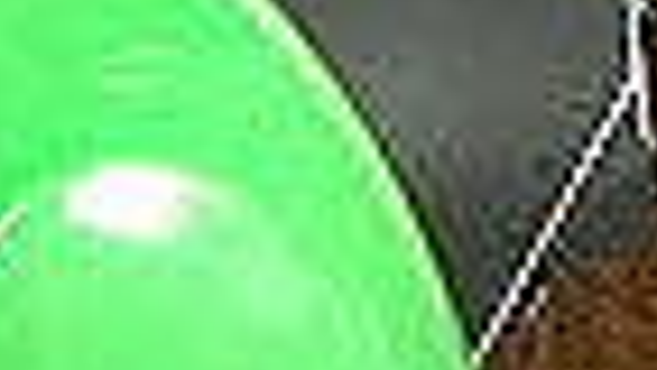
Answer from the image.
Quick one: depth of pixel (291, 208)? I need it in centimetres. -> approximately 15.3 cm
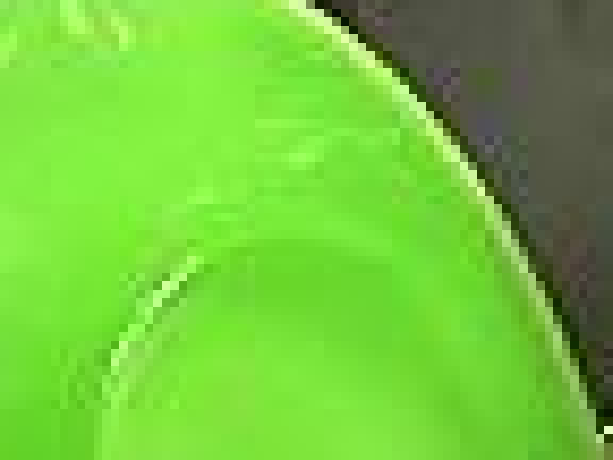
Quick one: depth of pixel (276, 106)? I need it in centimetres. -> approximately 14.0 cm
